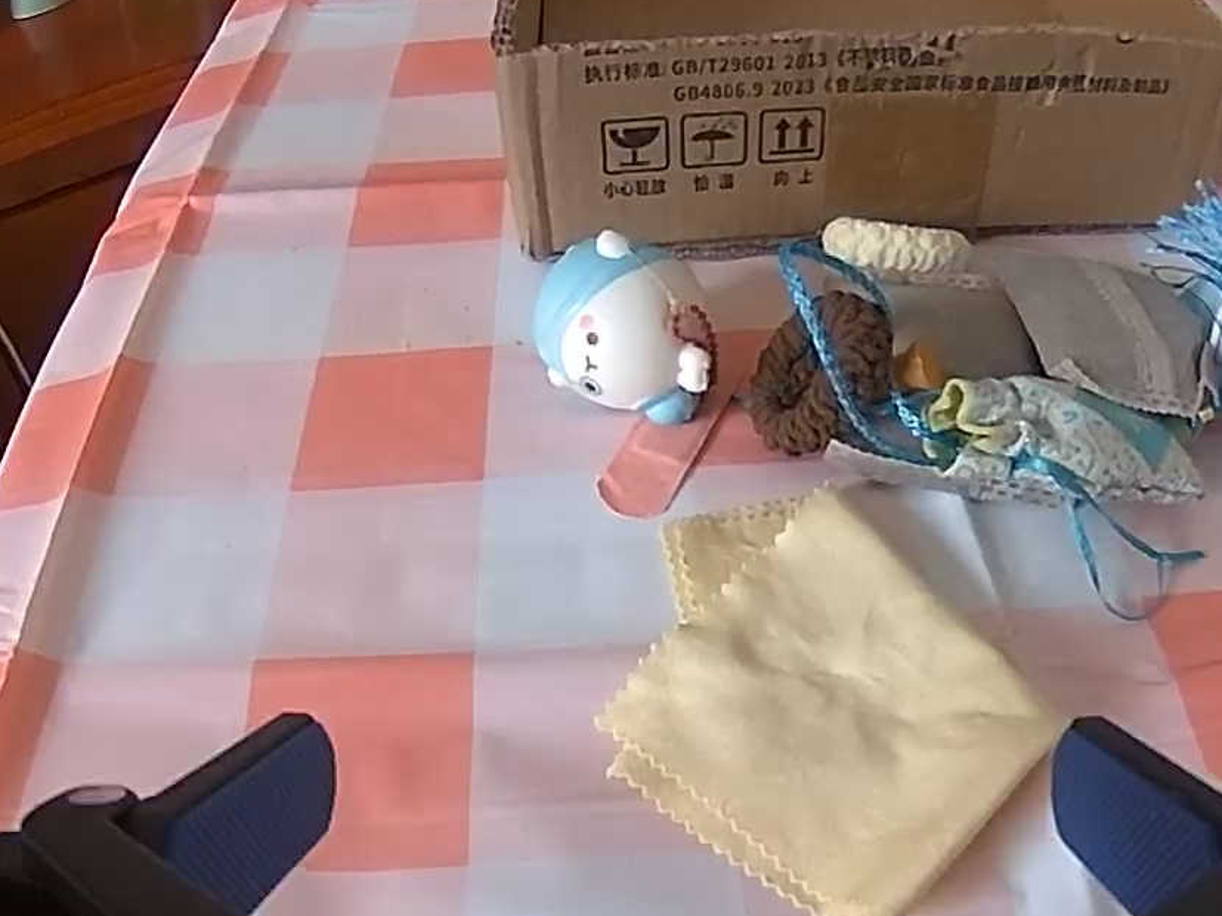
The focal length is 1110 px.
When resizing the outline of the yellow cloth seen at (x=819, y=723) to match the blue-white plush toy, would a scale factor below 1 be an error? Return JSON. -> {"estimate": "no"}
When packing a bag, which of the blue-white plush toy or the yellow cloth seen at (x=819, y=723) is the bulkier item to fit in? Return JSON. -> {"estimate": "the yellow cloth"}
